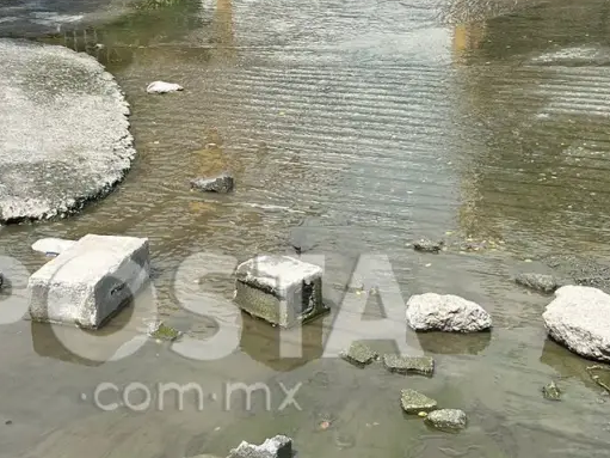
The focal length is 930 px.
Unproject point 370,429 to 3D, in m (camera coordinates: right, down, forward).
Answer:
(0.24, 0.73, 3.44)

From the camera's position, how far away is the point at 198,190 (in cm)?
550

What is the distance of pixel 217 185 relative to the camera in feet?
17.9

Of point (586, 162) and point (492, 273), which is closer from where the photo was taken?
point (492, 273)

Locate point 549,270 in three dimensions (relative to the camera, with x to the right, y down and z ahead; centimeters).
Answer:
(115, 20, 458)

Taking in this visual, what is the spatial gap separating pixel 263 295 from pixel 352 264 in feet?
2.16

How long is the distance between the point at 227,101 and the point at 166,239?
2490 mm

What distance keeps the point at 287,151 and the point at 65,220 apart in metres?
1.64

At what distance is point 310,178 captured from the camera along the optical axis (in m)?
5.65

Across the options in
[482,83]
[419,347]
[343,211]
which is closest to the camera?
[419,347]

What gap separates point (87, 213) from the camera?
17.1 ft

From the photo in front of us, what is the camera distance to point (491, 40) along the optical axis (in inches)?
337

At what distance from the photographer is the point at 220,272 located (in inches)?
180

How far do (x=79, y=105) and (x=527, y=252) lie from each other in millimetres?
3468

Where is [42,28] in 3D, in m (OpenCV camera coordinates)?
(-2.80, -2.15, 9.64)

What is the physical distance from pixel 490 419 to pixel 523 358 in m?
0.47

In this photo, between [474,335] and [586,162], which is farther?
[586,162]

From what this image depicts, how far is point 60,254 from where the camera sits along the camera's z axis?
4.39 m

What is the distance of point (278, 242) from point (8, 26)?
6.10m

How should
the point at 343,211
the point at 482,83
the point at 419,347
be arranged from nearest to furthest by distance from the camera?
the point at 419,347 < the point at 343,211 < the point at 482,83

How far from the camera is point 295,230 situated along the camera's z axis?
197 inches

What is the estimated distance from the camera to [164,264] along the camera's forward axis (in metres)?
4.63

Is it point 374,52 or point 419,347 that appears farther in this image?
point 374,52
